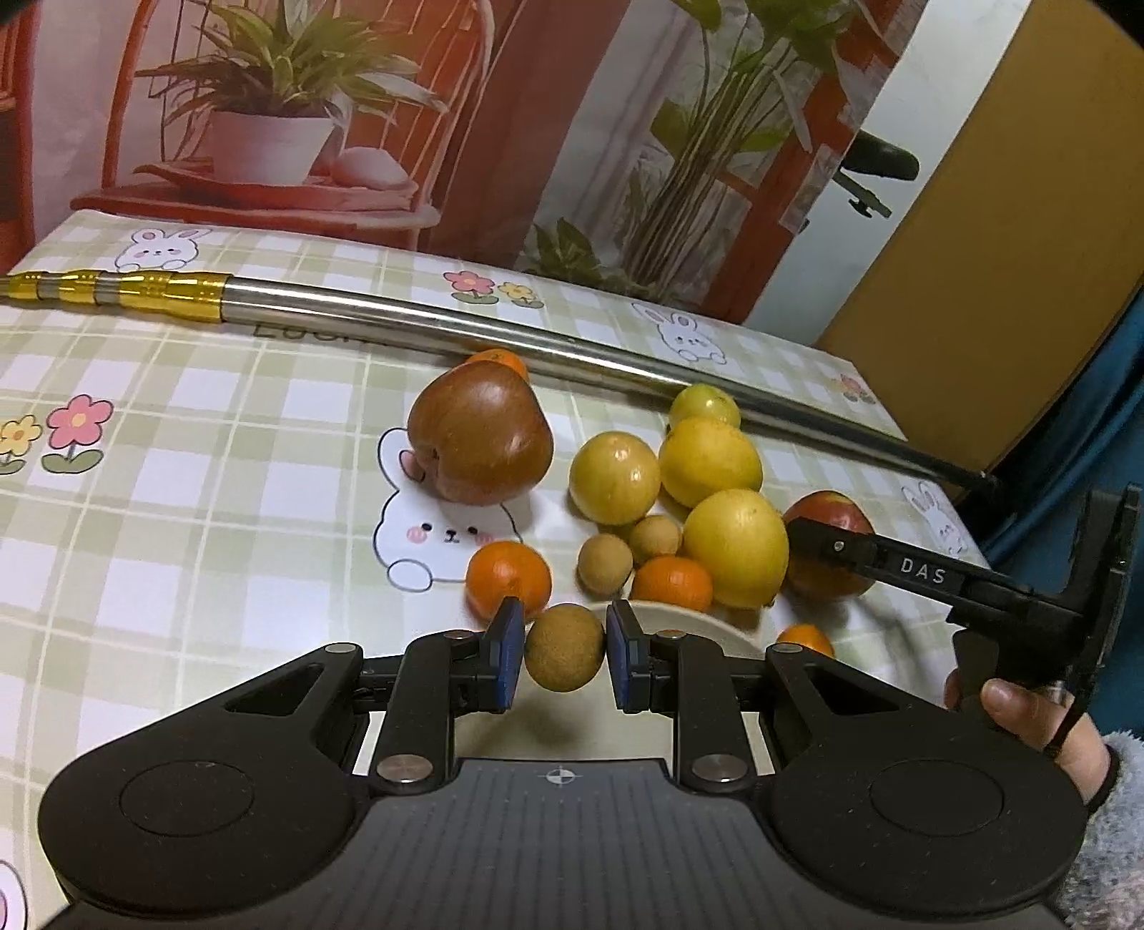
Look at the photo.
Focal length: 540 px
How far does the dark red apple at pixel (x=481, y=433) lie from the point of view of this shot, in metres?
approx. 0.223 metres
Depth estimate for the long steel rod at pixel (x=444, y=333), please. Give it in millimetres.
approx. 309 millimetres
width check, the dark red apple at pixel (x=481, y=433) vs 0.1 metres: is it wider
no
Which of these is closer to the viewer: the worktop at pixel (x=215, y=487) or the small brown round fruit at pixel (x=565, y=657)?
the small brown round fruit
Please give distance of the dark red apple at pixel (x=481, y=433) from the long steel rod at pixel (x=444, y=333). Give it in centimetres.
approx. 11.7 centimetres
